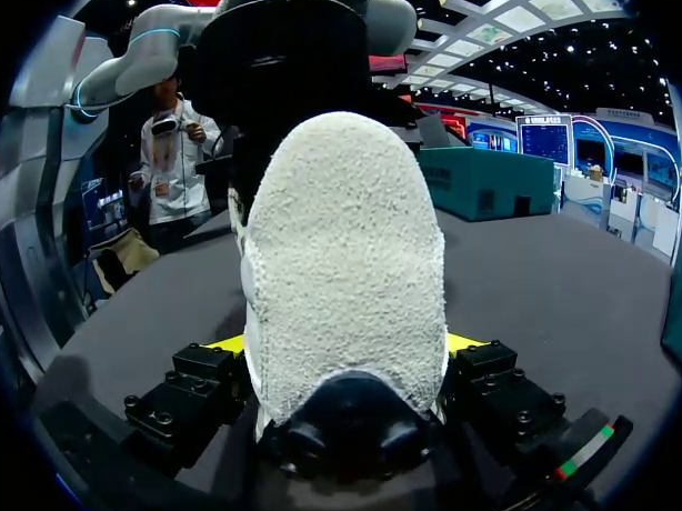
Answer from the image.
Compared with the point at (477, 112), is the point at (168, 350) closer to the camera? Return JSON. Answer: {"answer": true}
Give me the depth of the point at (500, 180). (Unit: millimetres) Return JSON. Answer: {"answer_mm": 363}
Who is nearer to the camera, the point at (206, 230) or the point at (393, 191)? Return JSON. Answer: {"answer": "point at (393, 191)"}
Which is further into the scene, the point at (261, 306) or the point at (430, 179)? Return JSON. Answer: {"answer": "point at (430, 179)"}
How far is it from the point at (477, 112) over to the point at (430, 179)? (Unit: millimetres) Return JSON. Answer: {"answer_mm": 7150}
